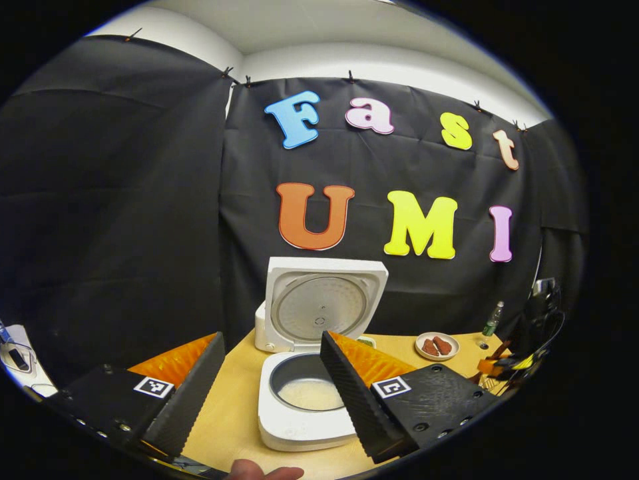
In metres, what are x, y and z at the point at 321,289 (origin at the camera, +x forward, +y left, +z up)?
(0.374, -0.006, -0.101)

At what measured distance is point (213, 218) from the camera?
77.5 centimetres

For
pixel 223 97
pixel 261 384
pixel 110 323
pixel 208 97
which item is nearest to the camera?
pixel 261 384

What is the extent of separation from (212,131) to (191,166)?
8.80 inches

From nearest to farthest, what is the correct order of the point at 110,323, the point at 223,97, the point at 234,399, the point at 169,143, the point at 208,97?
the point at 234,399
the point at 110,323
the point at 169,143
the point at 208,97
the point at 223,97

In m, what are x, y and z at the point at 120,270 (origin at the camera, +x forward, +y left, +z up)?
(0.436, 0.607, -0.108)

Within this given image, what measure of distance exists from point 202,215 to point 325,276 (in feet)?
2.000

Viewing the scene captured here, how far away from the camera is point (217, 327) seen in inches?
31.59

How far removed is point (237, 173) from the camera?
818 mm

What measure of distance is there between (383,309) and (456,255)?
41.8cm

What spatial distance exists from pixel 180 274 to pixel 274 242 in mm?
400

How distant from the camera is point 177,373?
0.068 metres

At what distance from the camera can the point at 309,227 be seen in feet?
2.785

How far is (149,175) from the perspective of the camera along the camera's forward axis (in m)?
0.502

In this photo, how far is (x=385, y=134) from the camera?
806 mm

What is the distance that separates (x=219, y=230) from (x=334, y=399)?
0.805 metres

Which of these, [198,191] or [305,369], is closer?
[305,369]

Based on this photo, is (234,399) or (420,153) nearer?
(234,399)

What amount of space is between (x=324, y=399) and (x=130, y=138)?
3.231ft

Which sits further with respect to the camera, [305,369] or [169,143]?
[169,143]

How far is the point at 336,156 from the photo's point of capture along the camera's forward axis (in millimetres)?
831

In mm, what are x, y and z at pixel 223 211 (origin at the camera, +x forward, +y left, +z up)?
(817, 396, 138)

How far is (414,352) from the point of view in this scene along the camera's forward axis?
592mm
